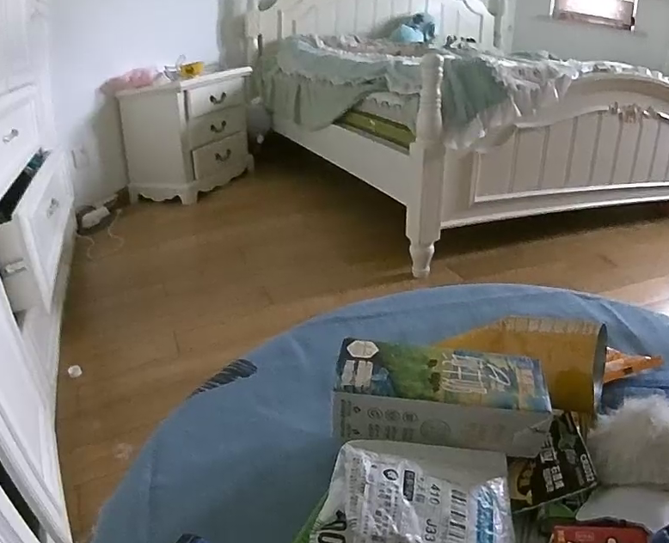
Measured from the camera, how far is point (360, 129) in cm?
206.3

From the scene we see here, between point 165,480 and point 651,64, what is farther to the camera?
point 651,64

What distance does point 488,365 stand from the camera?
26.7 centimetres

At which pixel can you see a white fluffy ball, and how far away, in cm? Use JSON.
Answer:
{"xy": [647, 447], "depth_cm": 22.1}

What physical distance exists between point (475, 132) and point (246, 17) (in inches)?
89.02

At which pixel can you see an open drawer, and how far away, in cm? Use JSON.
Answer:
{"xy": [23, 236], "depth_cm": 100.1}

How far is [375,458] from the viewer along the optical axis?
0.754 ft

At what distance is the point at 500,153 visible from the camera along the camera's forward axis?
1.681 metres

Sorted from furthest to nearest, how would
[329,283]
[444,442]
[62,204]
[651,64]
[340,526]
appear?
[651,64]
[329,283]
[62,204]
[444,442]
[340,526]

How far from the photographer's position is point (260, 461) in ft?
1.008

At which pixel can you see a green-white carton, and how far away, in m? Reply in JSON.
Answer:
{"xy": [436, 399], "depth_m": 0.249}

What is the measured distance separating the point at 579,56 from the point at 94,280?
3.856m

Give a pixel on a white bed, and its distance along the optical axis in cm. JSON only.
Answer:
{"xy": [487, 150], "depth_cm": 165.3}

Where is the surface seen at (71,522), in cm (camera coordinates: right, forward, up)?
(-58.5, 93.7, -48.6)

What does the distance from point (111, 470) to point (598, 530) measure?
1135mm

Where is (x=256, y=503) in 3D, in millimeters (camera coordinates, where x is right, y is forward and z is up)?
(-48, 278, -128)

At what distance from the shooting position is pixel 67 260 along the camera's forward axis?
80.43 inches

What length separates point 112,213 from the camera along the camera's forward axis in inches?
103.49

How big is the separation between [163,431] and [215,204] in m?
2.335

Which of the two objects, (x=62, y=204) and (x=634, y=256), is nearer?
(x=62, y=204)

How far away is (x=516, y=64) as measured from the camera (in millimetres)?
1550
